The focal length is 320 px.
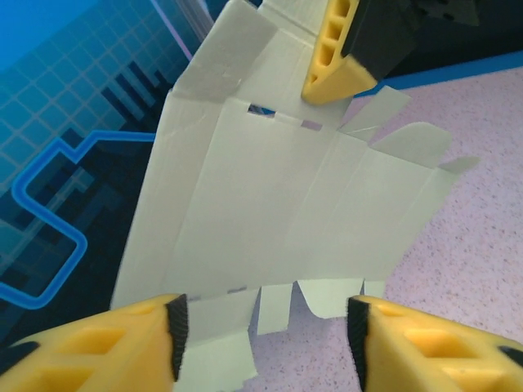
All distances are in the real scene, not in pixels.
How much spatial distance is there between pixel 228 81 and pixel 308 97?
5.5 cm

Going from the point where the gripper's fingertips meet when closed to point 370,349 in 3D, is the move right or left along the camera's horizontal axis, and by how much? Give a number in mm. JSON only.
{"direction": "right", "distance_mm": 26}

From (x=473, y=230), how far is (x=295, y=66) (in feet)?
1.201

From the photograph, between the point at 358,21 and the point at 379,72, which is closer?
the point at 358,21

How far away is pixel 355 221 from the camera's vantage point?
282 millimetres

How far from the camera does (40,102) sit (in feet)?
1.617

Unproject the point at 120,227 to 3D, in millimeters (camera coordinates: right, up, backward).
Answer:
(-265, -60, -597)

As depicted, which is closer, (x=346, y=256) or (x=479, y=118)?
(x=346, y=256)

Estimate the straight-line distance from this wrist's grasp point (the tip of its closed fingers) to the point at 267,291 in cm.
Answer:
18.7

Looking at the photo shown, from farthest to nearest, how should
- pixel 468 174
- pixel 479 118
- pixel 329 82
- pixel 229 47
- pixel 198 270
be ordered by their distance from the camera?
pixel 479 118, pixel 468 174, pixel 198 270, pixel 329 82, pixel 229 47

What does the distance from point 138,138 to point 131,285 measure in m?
0.518

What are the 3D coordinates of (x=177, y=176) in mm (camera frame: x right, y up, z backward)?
(-43, 10, -164)

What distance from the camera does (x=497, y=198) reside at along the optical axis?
1.385ft

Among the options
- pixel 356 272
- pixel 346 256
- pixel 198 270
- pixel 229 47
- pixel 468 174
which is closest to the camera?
pixel 229 47

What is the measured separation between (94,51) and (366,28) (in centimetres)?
56.7

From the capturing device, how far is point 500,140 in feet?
1.558

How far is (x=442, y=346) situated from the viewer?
69 mm

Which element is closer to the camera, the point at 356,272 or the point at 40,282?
the point at 356,272

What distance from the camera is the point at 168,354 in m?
0.082

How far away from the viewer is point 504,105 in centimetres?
51.5

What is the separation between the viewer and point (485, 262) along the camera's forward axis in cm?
37.9

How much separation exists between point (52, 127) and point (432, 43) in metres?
0.713

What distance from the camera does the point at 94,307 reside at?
550 millimetres

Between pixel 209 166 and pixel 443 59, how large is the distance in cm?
66.7

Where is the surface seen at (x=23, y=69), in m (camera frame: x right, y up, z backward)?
(-0.359, 0.189, -0.474)

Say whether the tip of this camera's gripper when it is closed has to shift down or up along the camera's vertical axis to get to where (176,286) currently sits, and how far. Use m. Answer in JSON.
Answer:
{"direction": "down", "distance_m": 0.026}

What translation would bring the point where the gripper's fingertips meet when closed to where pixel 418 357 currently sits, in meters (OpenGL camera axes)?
(0.028, 0.004, 0.035)
